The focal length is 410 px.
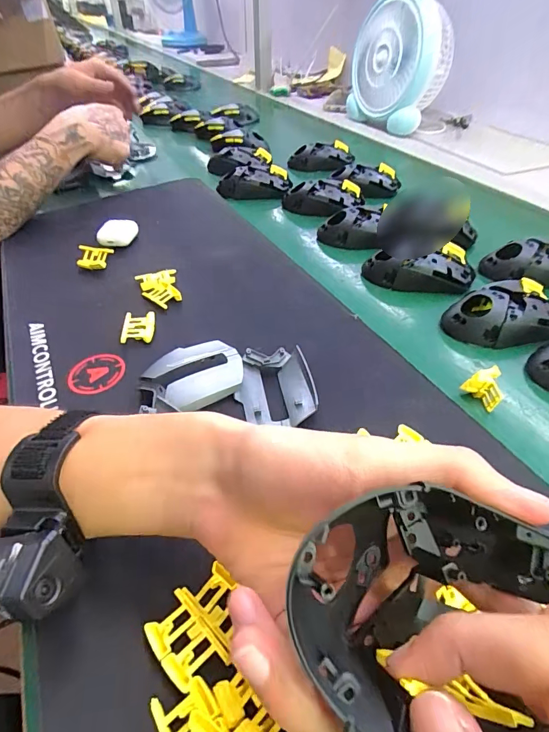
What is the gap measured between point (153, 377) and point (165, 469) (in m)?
0.15

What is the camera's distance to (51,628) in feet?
0.72

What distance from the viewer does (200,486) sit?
18.4 centimetres

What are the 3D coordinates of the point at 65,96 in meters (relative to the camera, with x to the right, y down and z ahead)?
(-0.367, -0.473, 0.725)

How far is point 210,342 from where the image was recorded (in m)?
0.35

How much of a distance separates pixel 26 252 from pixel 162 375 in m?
0.33

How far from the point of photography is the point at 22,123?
75.8cm

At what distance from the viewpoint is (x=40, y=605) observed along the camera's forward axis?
7.03 inches

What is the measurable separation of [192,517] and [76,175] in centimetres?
73.9

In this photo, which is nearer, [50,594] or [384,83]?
[50,594]

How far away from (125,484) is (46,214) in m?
0.58

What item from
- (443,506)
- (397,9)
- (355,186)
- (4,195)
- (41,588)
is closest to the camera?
(443,506)

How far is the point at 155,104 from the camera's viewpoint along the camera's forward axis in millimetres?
1037

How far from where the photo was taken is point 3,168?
0.53m

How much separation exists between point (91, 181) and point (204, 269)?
37.3 centimetres

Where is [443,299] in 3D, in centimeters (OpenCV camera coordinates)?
(18.1, -7.1, 44.2)

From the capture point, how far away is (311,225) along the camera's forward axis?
0.57 m

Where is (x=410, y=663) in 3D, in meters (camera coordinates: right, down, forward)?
(0.037, 0.081, 0.113)

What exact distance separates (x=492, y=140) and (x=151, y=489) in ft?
3.56

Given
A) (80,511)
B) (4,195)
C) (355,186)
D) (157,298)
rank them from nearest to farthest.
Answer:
(80,511) < (157,298) < (4,195) < (355,186)

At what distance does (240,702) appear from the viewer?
186mm

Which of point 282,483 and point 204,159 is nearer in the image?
point 282,483

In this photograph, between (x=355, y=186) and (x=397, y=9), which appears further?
(x=397, y=9)
